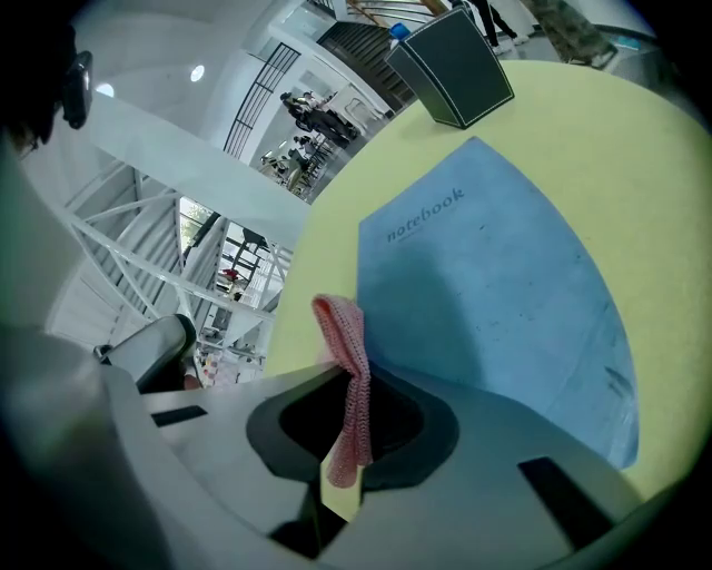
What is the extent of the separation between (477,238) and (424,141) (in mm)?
192

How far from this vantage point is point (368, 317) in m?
0.129

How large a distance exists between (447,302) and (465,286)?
0.013m

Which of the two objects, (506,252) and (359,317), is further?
(359,317)

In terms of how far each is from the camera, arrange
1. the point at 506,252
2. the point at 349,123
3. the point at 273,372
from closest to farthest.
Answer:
the point at 506,252, the point at 273,372, the point at 349,123

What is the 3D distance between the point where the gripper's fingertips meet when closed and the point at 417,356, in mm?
46

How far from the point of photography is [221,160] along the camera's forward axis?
65.2cm

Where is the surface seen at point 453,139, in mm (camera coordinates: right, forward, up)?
(107, 143, 156)

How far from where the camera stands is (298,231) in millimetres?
931

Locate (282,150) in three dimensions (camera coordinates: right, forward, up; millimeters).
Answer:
(-2452, 4390, 4090)

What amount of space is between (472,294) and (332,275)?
0.564 ft

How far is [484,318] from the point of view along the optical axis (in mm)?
69

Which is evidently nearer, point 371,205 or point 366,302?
point 366,302

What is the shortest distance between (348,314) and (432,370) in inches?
2.31

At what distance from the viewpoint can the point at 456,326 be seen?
0.257ft

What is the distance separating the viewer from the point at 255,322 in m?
0.860

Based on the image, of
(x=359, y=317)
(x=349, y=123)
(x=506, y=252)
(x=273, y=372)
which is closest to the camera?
(x=506, y=252)

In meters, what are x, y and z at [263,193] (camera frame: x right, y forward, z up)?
(-0.525, 0.801, 0.468)

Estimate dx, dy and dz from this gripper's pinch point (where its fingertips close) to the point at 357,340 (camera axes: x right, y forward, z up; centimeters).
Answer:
(0.7, -0.8, 1.5)

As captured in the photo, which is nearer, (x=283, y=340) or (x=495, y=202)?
(x=495, y=202)

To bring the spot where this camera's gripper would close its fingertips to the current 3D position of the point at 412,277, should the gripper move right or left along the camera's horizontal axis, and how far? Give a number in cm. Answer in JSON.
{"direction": "right", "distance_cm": 4.4}

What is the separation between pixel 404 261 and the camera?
12.2cm

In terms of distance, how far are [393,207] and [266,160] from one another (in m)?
5.780

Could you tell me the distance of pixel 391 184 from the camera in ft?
0.665

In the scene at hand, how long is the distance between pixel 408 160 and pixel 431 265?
0.174m

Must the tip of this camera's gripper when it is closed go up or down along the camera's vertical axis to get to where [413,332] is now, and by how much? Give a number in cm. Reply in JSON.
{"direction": "up", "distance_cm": 2.0}

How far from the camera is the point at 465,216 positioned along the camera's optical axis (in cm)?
9.4
